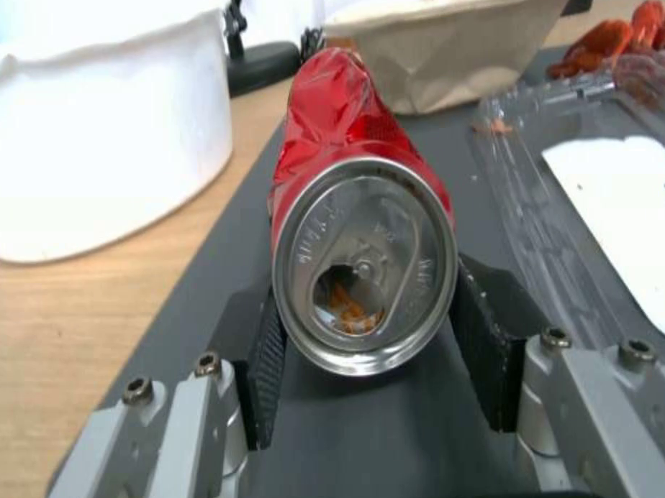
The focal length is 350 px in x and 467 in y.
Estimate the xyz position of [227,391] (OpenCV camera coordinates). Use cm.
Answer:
(-2.4, 2.5, 8.2)

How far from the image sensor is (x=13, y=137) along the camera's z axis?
0.183 metres

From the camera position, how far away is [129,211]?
9.01 inches

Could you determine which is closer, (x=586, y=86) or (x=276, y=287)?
(x=276, y=287)

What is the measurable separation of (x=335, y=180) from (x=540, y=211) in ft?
0.372

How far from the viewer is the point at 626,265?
127mm

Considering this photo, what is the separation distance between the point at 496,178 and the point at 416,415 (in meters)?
0.123

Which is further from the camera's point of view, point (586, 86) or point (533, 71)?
point (533, 71)

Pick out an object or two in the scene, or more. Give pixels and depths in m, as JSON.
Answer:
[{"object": "crushed red can", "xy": [360, 228], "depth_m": 0.103}]

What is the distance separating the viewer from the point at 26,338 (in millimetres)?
182

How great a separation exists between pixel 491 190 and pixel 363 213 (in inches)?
4.53

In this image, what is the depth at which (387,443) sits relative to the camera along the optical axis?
107 millimetres

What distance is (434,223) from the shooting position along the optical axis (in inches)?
4.00

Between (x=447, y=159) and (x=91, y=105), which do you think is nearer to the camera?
(x=91, y=105)

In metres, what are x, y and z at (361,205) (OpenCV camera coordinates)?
(0.008, -0.009, 0.101)

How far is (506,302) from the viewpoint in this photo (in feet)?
0.300

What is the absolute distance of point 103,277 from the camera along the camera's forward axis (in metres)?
0.210

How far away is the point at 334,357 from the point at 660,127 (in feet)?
0.680
